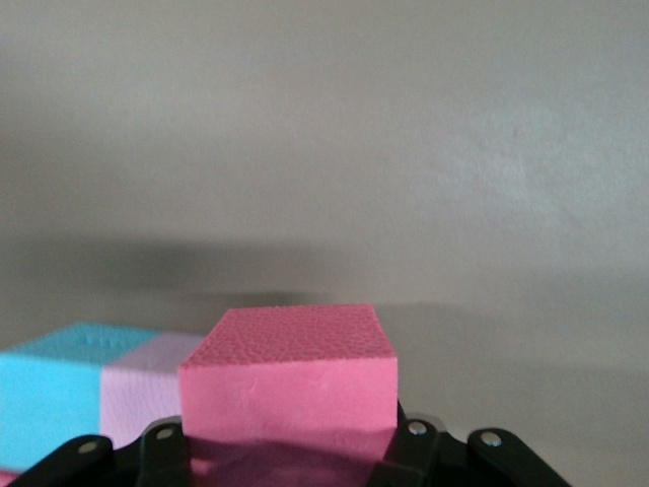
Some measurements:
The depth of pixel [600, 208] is 0.218 meters.
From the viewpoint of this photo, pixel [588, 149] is 0.216 meters away.
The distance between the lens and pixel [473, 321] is 0.230 meters.
